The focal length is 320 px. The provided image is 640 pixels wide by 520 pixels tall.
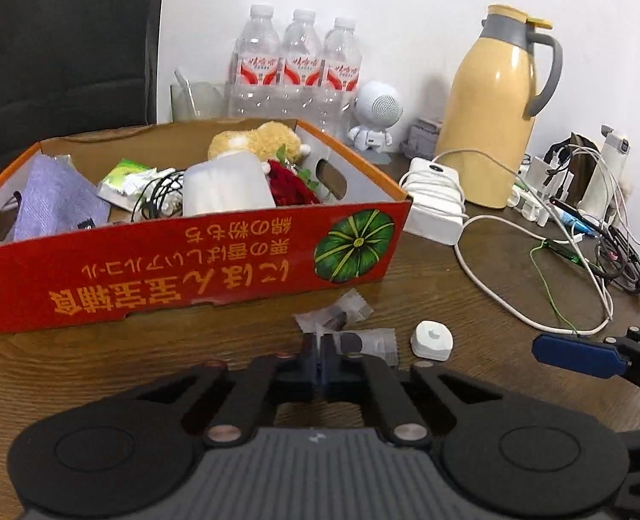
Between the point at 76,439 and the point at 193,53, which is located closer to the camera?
the point at 76,439

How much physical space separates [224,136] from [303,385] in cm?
29.3

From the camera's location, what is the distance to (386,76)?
19.15 inches

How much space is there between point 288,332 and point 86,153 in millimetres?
308

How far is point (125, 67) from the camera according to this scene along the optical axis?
254 millimetres

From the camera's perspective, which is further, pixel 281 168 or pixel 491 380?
pixel 281 168

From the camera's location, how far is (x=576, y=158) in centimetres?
53.0

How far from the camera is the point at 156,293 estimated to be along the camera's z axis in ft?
0.557

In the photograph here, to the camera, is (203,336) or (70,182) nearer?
(203,336)

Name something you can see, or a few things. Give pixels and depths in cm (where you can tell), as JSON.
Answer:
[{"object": "yellow thermos jug", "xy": [497, 109], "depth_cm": 34.8}, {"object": "white robot speaker", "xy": [378, 113], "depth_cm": 45.2}, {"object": "clear sachet", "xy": [370, 343]}]

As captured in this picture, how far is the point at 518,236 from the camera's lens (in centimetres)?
37.2

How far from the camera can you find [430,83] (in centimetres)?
51.9

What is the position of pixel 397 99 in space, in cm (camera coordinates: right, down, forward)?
(12.3, -25.5, 45.0)

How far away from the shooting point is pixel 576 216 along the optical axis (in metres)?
0.423

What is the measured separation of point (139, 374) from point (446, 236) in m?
0.294

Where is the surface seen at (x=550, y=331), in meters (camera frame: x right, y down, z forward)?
(0.205, 0.063, 0.223)

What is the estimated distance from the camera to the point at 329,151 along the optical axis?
0.309 m

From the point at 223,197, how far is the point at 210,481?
19.0 cm
